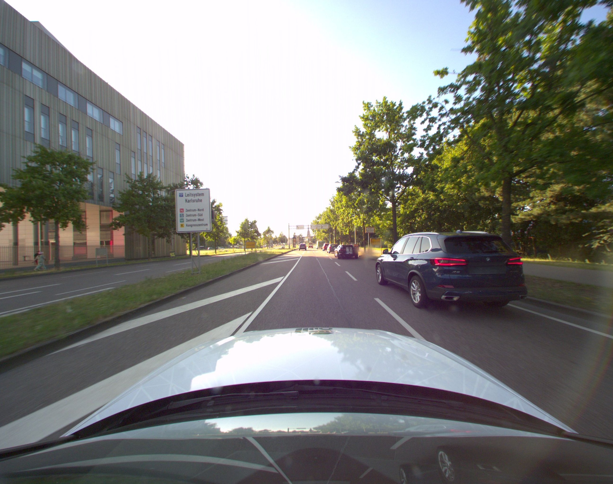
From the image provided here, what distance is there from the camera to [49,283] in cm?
1135

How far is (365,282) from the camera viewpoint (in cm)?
884

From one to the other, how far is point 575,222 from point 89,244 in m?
51.9

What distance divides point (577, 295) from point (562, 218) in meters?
11.2

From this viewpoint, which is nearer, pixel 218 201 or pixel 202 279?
pixel 202 279

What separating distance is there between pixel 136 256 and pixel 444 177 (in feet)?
134

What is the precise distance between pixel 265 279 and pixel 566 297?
899 cm

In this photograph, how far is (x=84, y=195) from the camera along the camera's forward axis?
18.6 metres

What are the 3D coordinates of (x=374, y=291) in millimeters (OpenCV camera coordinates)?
(1957, 1555, 7095)

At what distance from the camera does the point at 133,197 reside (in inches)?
1050

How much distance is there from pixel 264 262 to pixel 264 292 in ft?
40.2

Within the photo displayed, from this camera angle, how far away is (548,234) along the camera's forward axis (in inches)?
734

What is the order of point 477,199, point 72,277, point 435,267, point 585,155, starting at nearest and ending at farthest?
point 435,267 < point 585,155 < point 72,277 < point 477,199

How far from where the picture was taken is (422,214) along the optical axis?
2730 cm

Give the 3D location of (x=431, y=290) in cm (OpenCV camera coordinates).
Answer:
(246, 99, 466)

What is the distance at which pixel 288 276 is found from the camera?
10.7 meters

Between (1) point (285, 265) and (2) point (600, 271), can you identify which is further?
(1) point (285, 265)

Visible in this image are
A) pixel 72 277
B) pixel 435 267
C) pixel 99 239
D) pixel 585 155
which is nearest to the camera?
pixel 435 267

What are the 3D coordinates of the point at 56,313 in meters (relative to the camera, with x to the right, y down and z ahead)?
(-5.13, 1.45, 4.62)

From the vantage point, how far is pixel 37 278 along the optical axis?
47.9 feet

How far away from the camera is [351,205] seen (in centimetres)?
2656

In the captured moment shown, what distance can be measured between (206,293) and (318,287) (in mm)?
3562

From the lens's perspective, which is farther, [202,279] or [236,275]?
[236,275]
